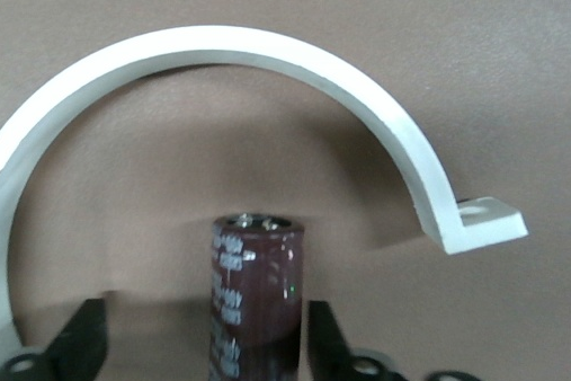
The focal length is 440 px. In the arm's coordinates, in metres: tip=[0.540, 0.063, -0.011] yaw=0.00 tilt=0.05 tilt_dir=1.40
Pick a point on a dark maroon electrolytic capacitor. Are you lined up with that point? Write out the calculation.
Dark maroon electrolytic capacitor: at (256, 316)
Going straight down, the gripper lands at: (205, 332)
Gap right in the image ≈ 0.017 m
Gap up in the image ≈ 0.020 m
Image right, in the arm's axes = (cos(yaw), sin(yaw)) = (cos(0.00), sin(0.00)) = (1.000, 0.000)
Image up, in the arm's axes = (-sin(yaw), cos(yaw)) = (0.000, 1.000)
Move = gap right × image right + gap up × image up = 0.017 × (1.000, 0.000) + 0.020 × (0.000, 1.000) = (0.017, 0.020) m
Goal = tip + move = (0.540, 0.063) + (0.017, 0.020) = (0.557, 0.083) m
Length of the move = √(0.017² + 0.020²) = 0.026 m
Lined up (within 0.02 m)? 0.026 ≥ 0.02, so no
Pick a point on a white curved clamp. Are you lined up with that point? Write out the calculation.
White curved clamp: at (206, 51)
Going straight down, the gripper lands at: (205, 332)
Gap right in the image ≈ 0.004 m
Gap up in the image ≈ 0.097 m
Image right, in the arm's axes = (cos(yaw), sin(yaw)) = (cos(0.00), sin(0.00)) = (1.000, 0.000)
Image up, in the arm's axes = (-sin(yaw), cos(yaw)) = (0.000, 1.000)
Move = gap right × image right + gap up × image up = 0.004 × (1.000, 0.000) + 0.097 × (0.000, 1.000) = (0.004, 0.097) m
Goal = tip + move = (0.540, 0.063) + (0.004, 0.097) = (0.544, 0.160) m
Length of the move = √(0.004² + 0.097²) = 0.097 m
Lined up (within 0.02 m)? 0.097 ≥ 0.02, so no
